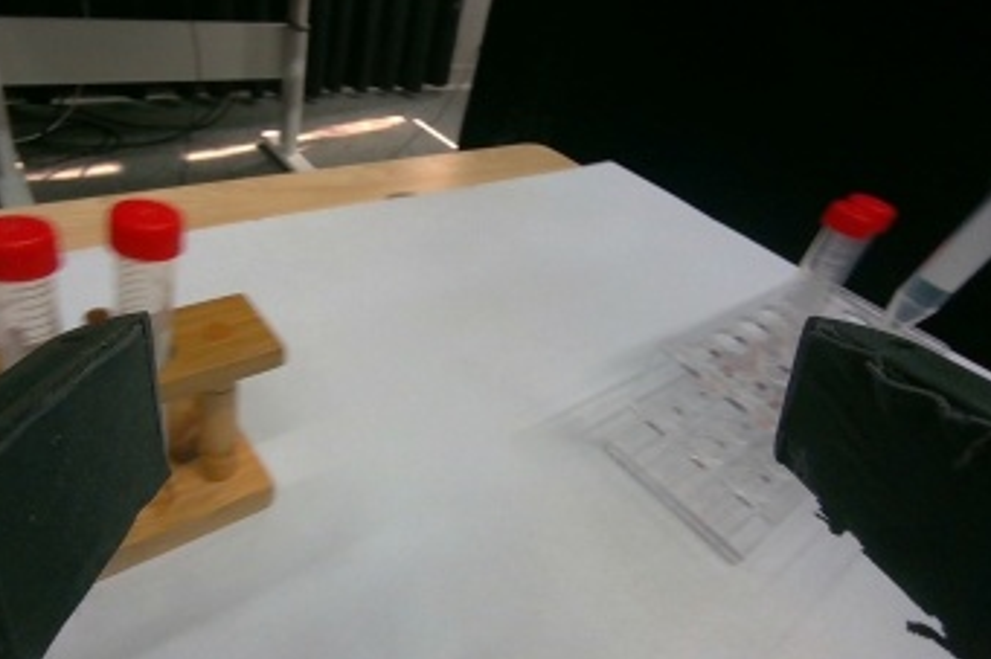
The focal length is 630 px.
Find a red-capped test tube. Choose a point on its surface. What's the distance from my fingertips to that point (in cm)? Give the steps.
Where the fingertips would meet: pixel (463, 356), depth ≈ 11.4 cm
Red-capped test tube: pixel (146, 222), depth ≈ 17.6 cm
Ahead = object depth − fingertip depth = 17.6 − 11.4 = 6.2 cm
Right of the fingertips ≈ -8.3 cm
Down from the fingertips ≈ -3.3 cm
Distance = √(ahead² + right² + down²) = √(6.2² + (-8.3)² + (-3.3)²) = 10.9 cm
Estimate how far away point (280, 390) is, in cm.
31.6
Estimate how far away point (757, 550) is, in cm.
28.9
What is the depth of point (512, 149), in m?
0.696
